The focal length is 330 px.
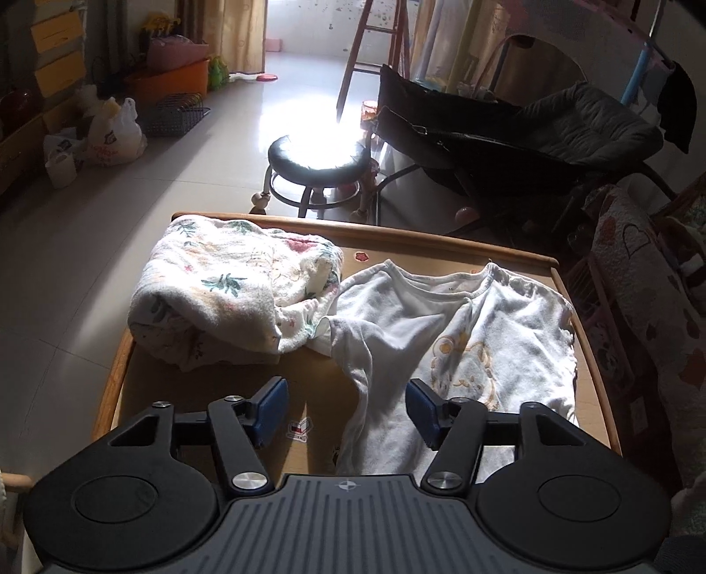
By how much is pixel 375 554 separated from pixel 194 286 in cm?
20.1

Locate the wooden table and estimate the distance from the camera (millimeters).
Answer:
(212, 388), 233 millimeters

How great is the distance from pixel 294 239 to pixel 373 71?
5.316 feet

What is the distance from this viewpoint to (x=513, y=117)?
89.3 centimetres

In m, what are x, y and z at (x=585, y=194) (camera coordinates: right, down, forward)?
(0.952, -0.450, 1.023)

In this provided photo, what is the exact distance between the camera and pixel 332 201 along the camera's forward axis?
45.53 inches

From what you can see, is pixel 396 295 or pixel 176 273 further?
pixel 396 295

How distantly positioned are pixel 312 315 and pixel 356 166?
0.74m

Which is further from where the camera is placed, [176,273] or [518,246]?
[518,246]

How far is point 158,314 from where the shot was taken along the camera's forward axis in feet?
0.63

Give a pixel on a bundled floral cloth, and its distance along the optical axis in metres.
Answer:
(229, 290), 0.210 metres

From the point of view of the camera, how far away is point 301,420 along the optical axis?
9.10 inches

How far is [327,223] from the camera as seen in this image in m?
0.35

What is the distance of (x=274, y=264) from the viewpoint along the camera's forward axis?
278 millimetres

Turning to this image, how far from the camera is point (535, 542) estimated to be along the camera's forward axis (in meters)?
0.04

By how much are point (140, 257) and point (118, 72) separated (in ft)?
6.03

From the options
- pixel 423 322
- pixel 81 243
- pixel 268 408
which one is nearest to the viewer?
pixel 268 408

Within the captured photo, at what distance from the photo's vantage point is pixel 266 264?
24.5 cm

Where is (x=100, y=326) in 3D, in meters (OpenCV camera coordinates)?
(-0.674, 0.054, 0.715)
